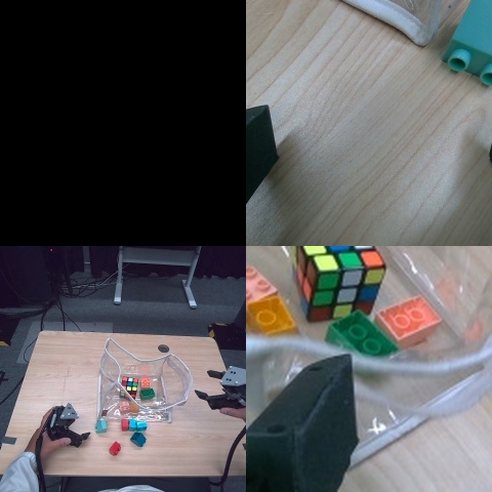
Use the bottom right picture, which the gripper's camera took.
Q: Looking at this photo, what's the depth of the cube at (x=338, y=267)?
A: 11.8 inches
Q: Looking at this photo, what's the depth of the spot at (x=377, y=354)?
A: 12.3 inches
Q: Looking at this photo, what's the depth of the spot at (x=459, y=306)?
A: 15.0 inches
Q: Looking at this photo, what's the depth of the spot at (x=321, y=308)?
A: 12.9 inches
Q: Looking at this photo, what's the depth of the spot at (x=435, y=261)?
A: 16.1 inches
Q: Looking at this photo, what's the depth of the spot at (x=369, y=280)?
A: 12.6 inches
